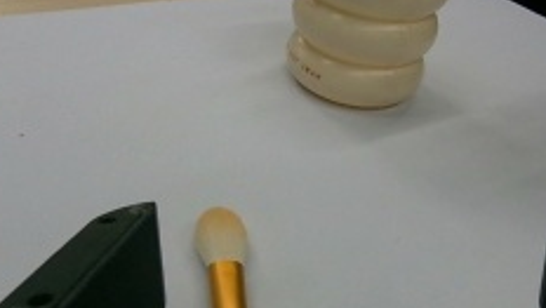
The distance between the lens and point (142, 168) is 29 centimeters.
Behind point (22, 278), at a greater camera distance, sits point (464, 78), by 21 centimeters.
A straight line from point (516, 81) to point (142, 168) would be 34 centimeters long.
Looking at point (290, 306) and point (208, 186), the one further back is point (208, 186).
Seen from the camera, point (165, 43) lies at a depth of 41 centimeters.
